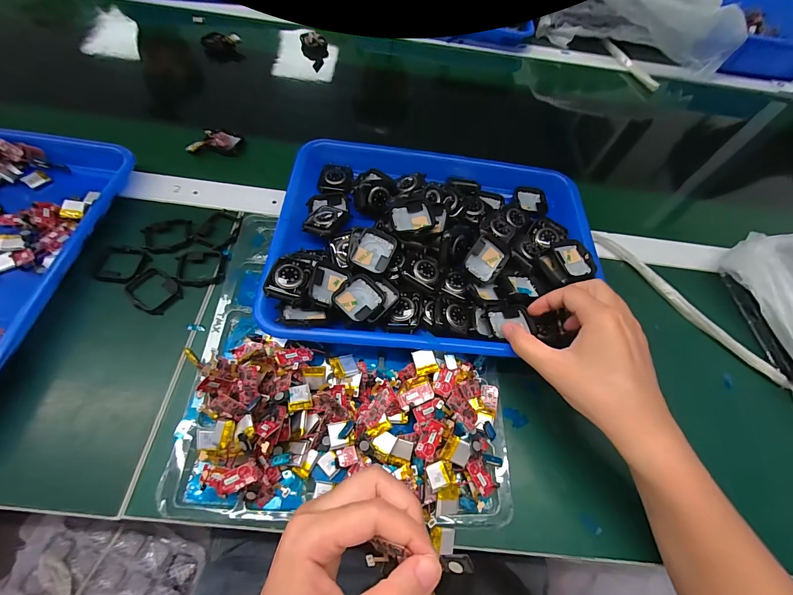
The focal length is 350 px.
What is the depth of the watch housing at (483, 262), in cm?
33.5
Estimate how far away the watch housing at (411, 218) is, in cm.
33.8
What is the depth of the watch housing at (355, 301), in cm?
30.6
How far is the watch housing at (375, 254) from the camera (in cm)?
32.6
